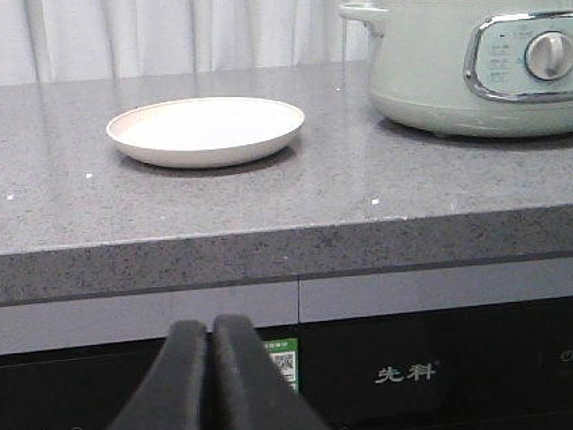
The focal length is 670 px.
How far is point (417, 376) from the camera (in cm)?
55.1
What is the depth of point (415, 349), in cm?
54.1
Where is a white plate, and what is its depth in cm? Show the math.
Position in the image: (197, 132)
Endpoints: (107, 132), (297, 132)
Size in pixels = 297 − 107 = 190 px
True size ≈ 18.8 cm
Distance = focal length × true size / size in pixels = 670 × 18.8 / 190 = 66.3 cm
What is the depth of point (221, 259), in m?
0.486
